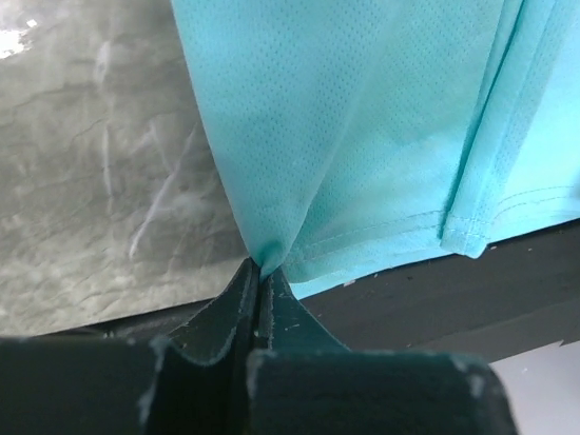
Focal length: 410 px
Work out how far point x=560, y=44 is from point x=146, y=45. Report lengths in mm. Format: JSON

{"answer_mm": 132}

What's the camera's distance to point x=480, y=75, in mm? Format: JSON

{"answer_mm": 139}

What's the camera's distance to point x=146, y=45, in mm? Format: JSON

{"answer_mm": 106}

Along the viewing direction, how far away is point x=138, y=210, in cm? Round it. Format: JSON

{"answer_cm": 13}

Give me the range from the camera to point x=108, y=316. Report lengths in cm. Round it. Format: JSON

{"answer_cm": 16}

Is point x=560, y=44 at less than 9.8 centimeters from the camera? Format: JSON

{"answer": false}

